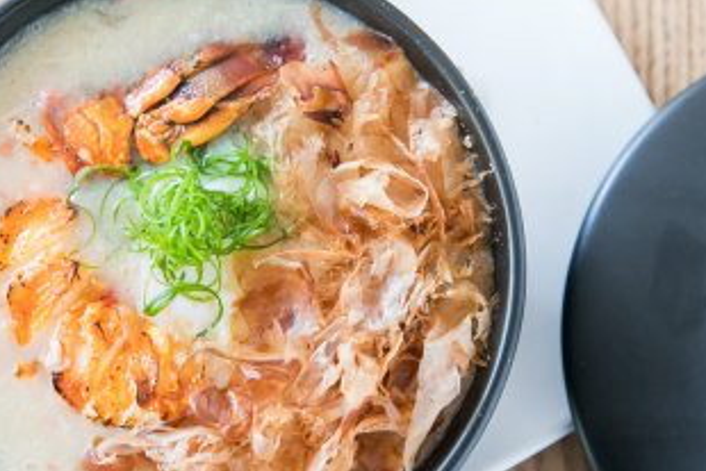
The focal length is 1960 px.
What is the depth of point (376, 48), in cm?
48.2
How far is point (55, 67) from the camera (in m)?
0.483
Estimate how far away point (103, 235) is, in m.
0.477
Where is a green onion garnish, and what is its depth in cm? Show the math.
Pixel: (199, 219)
Edge pixels: (142, 310), (244, 144)
Span in pixels = sqrt((244 - 142)^2 + (310 - 144)^2) = 195 px
Physical span ≈ 4.7 cm
Depth = focal length * physical span / span in pixels = 1960 * 4.7 / 195 = 47.2 cm
